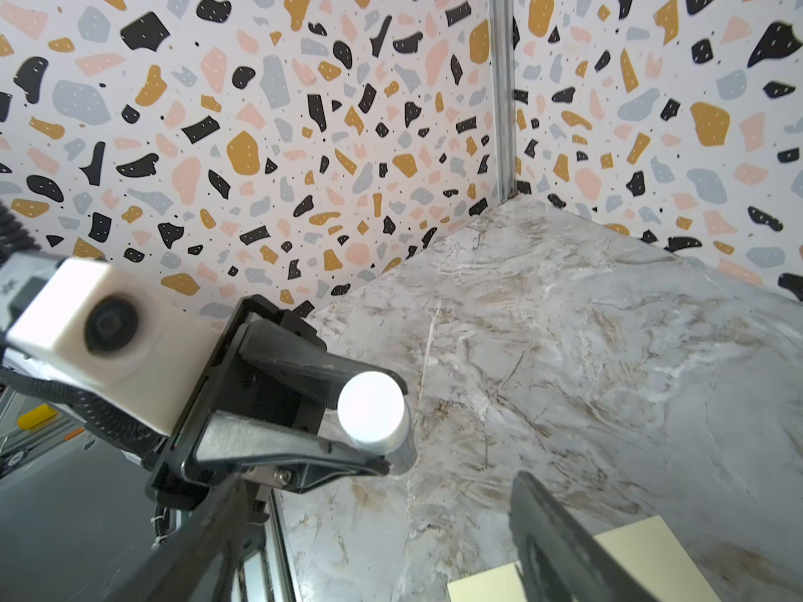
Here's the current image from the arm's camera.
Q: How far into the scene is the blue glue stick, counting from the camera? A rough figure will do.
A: 5 inches.
